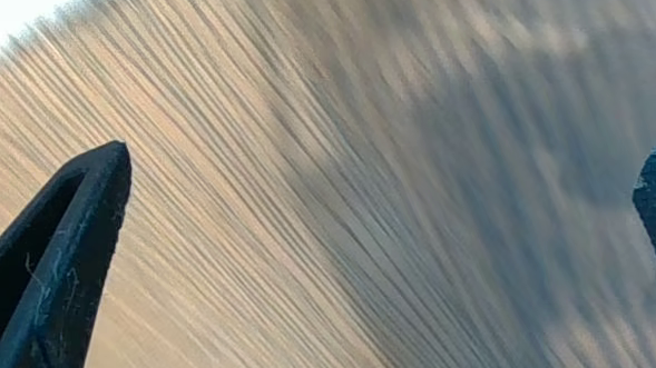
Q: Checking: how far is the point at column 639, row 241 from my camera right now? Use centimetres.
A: Roughly 20.8 cm.
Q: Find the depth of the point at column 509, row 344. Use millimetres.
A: Somewhere near 258 mm.
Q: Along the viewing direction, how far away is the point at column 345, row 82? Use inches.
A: It's 8.2 in away.
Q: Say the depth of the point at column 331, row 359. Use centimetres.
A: It's roughly 30.4 cm from the lens.
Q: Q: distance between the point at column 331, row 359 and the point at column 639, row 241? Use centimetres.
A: Estimated: 14.4 cm.
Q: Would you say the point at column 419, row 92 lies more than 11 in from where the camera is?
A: No.
